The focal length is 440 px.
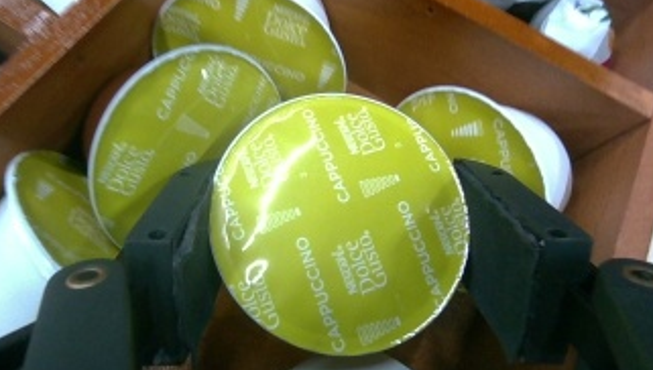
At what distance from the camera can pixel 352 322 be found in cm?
7.9

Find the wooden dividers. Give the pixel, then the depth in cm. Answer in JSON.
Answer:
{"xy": [493, 43], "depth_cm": 11.3}

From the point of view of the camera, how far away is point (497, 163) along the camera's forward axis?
0.09 meters

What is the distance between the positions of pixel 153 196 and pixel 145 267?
0.02 meters

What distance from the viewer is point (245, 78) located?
104 millimetres

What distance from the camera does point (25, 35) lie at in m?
0.09

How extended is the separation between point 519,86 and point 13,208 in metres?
0.12

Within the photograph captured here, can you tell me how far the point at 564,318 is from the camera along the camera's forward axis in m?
0.07

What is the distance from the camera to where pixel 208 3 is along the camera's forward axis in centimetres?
10.3

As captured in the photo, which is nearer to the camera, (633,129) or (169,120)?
(169,120)

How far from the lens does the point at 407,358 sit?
128mm

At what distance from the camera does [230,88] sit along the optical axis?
0.332ft

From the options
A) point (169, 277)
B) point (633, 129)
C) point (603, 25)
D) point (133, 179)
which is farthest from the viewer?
point (603, 25)

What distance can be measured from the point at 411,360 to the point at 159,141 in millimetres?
91

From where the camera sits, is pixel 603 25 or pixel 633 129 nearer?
pixel 633 129

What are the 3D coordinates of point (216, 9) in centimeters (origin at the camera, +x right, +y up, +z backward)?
(-2.7, 4.3, -10.3)

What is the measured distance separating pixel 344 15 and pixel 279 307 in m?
0.09

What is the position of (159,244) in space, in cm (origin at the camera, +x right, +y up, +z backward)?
(-2.5, -0.9, -6.6)

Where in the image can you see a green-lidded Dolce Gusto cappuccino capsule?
[338, 224]
